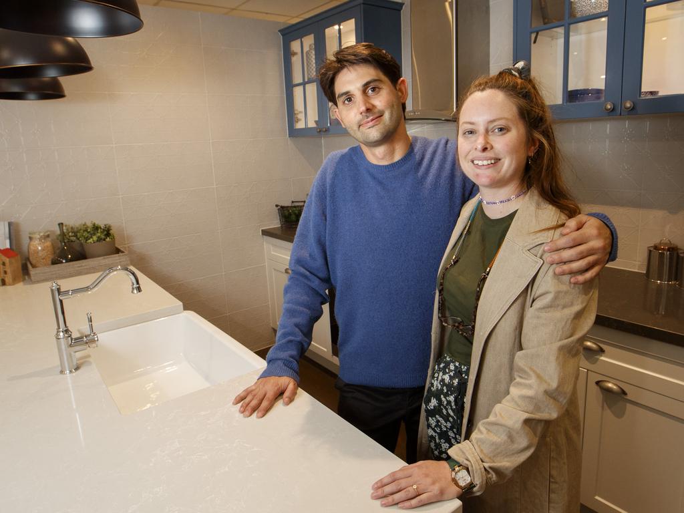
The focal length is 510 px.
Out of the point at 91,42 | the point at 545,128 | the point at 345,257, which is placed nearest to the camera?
the point at 545,128

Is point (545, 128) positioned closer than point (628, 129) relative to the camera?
Yes

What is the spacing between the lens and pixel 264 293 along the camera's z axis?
373 centimetres

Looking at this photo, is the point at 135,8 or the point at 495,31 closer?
the point at 135,8

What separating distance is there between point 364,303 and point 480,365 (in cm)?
43

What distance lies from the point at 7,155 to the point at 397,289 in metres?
2.36

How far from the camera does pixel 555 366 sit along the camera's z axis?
90cm

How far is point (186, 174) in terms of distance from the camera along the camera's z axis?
10.6 feet

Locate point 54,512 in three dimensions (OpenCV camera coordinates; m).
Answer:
(-0.51, 0.45, 0.90)

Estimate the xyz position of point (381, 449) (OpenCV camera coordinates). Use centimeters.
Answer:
(8, 39, 103)

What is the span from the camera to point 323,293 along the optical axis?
1.50 meters

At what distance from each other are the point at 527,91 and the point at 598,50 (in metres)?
1.07

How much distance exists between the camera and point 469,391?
107 cm

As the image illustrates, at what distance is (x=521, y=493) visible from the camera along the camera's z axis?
108 cm

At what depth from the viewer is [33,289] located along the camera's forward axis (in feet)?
7.95

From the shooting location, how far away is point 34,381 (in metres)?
1.45

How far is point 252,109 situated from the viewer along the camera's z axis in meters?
3.44

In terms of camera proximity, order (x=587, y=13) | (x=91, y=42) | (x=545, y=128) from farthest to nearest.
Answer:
1. (x=91, y=42)
2. (x=587, y=13)
3. (x=545, y=128)

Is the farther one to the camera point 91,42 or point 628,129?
point 91,42

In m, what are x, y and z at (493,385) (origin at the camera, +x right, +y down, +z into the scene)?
(0.31, 0.26, 1.03)

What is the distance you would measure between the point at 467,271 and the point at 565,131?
147 centimetres

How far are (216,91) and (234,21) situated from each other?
18.2 inches

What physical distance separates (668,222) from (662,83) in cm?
60
